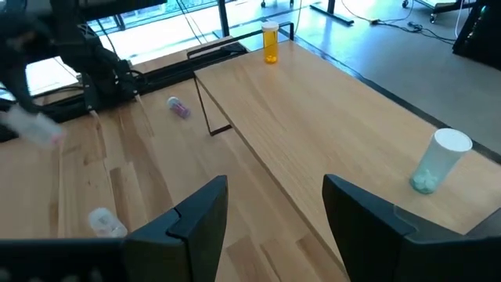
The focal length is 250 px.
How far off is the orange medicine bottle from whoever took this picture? Approximately 15.3 in.
